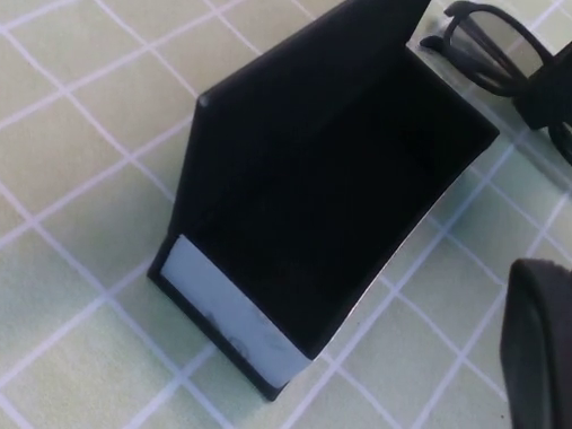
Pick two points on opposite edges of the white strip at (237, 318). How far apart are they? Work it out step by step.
True size ≈ 6.0 cm
Opposite edges: (171, 252), (293, 375)
Size in the image = √((293 - 171)² + (375 - 252)²) = 173 px
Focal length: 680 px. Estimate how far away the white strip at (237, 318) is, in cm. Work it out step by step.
Depth = focal length × true size / size in the image = 680 × 6.0 / 173 = 23.6 cm
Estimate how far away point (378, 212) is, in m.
0.30
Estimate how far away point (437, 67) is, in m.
0.38
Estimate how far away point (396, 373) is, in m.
0.27
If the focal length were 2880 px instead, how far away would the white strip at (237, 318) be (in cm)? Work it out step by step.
Depth = focal length × true size / size in the image = 2880 × 6.0 / 173 = 99.9 cm
